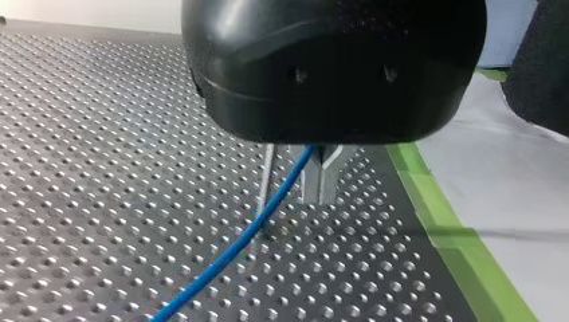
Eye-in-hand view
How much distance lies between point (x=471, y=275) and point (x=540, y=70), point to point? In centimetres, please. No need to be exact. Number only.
47
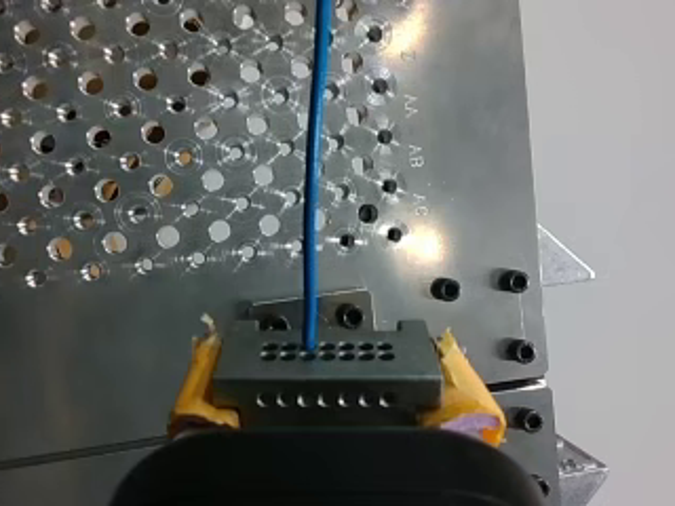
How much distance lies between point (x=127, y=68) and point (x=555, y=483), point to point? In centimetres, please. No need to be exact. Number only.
24
